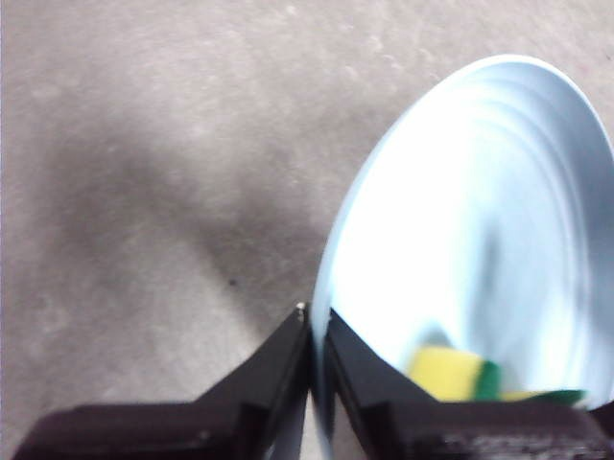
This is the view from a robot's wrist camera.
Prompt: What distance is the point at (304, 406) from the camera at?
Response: 11.4 cm

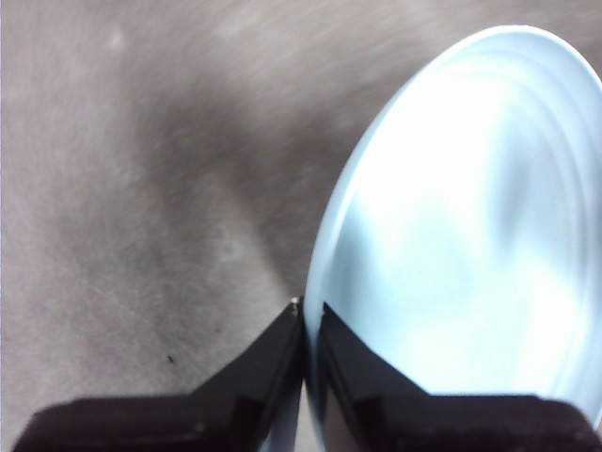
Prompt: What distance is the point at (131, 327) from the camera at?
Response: 24.3 cm

